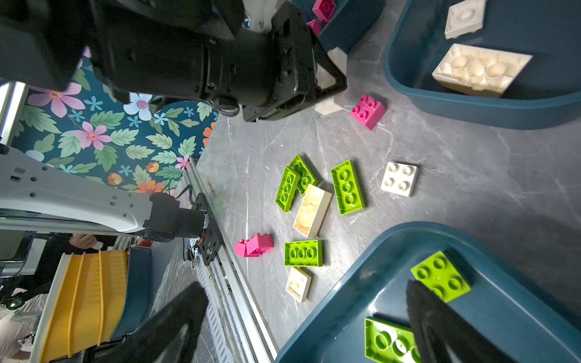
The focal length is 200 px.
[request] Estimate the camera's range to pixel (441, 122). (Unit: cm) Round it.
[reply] 22
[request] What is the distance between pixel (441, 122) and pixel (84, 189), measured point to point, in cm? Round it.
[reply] 52
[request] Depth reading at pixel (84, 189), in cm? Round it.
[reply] 33
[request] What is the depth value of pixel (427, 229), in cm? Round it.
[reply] 15
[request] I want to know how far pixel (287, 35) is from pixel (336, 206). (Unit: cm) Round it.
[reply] 20
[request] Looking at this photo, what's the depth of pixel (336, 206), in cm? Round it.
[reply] 28
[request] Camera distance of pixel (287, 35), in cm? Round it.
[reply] 17
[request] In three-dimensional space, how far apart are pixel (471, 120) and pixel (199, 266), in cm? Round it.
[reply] 56
